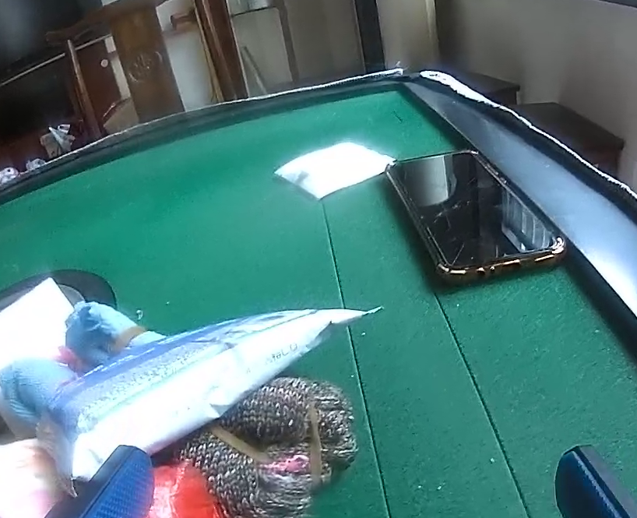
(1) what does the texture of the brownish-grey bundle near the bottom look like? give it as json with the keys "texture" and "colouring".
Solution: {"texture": "knitted", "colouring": "speckled brown and grey"}
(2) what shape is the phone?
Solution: it's a rectangle with rounded corners.
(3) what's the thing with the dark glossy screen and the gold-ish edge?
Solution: it's a phone lying on the green surface.
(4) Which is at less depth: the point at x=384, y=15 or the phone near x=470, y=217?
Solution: The phone near x=470, y=217
